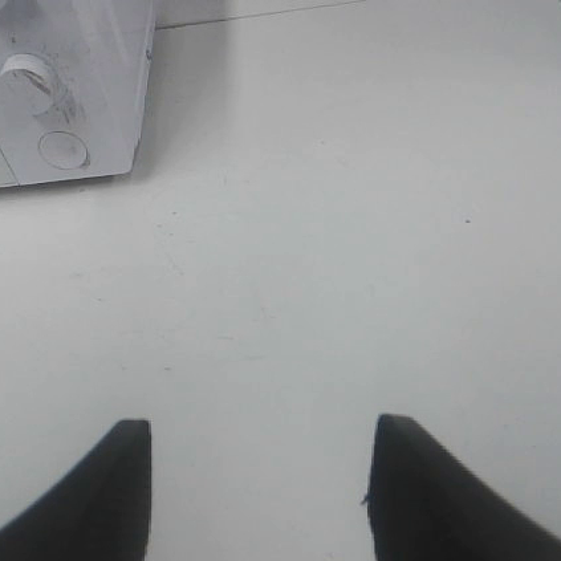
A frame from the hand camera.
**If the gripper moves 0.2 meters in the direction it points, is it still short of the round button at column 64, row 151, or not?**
yes

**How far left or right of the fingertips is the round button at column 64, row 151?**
Close to 5.5 inches to the left.

